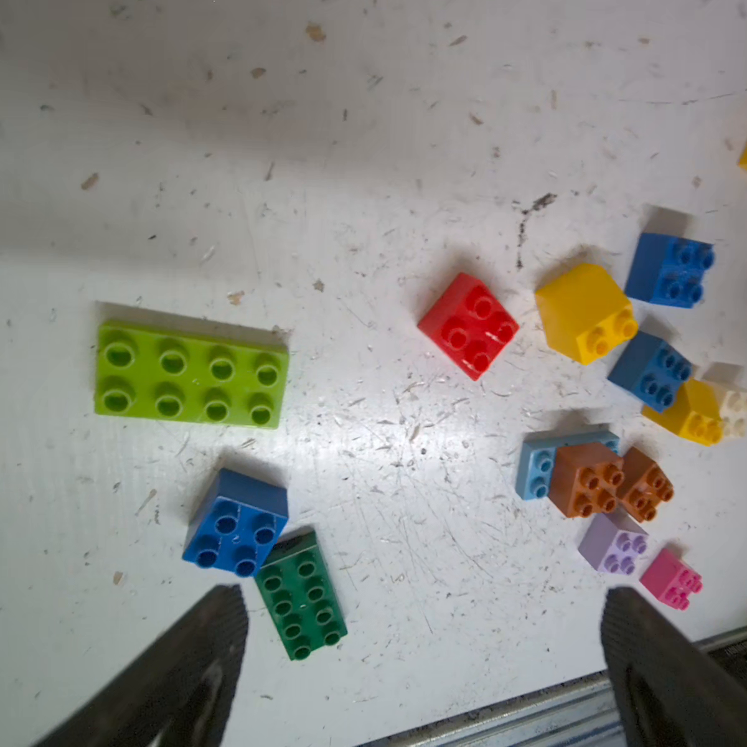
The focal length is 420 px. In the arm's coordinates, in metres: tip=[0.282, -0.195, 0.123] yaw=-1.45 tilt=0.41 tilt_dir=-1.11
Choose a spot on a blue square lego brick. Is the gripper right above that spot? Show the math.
Blue square lego brick: at (237, 525)
Going straight down, the gripper lands at: (333, 414)
Error right in the image ≈ -0.045 m
Error up in the image ≈ -0.029 m
Image right, in the arm's axes = (cos(yaw), sin(yaw)) = (cos(-1.45), sin(-1.45)) = (0.121, -0.993)
Image up, in the arm's axes = (-sin(yaw), cos(yaw)) = (0.993, 0.121)
Move = error right × image right + error up × image up = -0.045 × (0.121, -0.993) + (-0.029) × (0.993, 0.121) = (-0.034, 0.041) m
Goal = tip + move = (0.282, -0.195) + (-0.034, 0.041) = (0.248, -0.154) m
Length of the move = √((-0.034)² + 0.041²) = 0.053 m
Lined up (within 0.02 m)? 0.053 ≥ 0.02, so no
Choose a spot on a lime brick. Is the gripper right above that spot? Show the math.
Lime brick: at (162, 375)
Going straight down, the gripper lands at: (333, 414)
Error right in the image ≈ -0.062 m
Error up in the image ≈ 0.030 m
Image right, in the arm's axes = (cos(yaw), sin(yaw)) = (cos(-1.45), sin(-1.45)) = (0.121, -0.993)
Image up, in the arm's axes = (-sin(yaw), cos(yaw)) = (0.993, 0.121)
Move = error right × image right + error up × image up = -0.062 × (0.121, -0.993) + 0.030 × (0.993, 0.121) = (0.022, 0.065) m
Goal = tip + move = (0.282, -0.195) + (0.022, 0.065) = (0.304, -0.130) m
Length of the move = √(0.022² + 0.065²) = 0.069 m
Lined up (within 0.02 m)? 0.069 ≥ 0.02, so no
